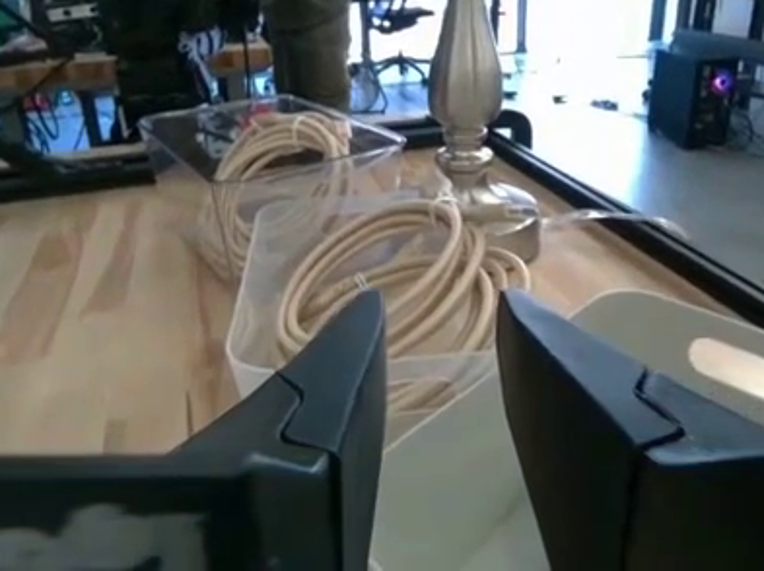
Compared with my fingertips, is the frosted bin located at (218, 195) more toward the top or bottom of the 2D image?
top

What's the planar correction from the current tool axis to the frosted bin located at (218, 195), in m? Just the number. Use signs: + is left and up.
0.133, -0.081

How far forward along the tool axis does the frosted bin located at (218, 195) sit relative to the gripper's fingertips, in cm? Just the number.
31.8

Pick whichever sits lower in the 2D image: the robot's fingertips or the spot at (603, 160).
the robot's fingertips

